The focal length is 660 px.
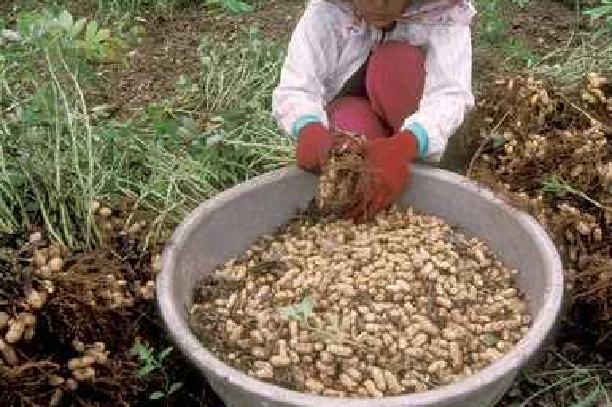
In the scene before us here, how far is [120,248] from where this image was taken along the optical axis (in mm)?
1584

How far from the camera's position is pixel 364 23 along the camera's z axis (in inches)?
77.2

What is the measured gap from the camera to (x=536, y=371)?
172 cm

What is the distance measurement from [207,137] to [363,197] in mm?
702

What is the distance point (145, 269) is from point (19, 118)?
0.62 m

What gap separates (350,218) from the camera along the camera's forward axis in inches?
73.5

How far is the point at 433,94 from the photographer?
6.09ft

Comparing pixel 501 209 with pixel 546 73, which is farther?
pixel 546 73

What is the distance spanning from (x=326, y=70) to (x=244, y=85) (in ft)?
1.91

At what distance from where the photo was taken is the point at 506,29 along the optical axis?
303 cm

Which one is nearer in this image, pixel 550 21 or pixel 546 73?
pixel 546 73

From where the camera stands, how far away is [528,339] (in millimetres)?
1351

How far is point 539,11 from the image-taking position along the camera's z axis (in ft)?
10.7

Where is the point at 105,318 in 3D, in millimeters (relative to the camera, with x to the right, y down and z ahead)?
(-423, 242, 1425)

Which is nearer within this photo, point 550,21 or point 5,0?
point 550,21

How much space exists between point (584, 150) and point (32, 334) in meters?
1.39

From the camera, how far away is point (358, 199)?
176cm

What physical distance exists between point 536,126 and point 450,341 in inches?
28.0

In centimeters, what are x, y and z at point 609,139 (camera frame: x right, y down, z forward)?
(85, -18, 182)

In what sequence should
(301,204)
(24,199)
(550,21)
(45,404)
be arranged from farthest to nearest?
1. (550,21)
2. (301,204)
3. (24,199)
4. (45,404)

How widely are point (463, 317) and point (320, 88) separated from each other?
812 mm

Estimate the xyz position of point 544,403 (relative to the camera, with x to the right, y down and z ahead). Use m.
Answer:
(0.59, 0.49, 1.65)

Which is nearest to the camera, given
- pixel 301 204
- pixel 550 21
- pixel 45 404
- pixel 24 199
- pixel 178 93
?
pixel 45 404
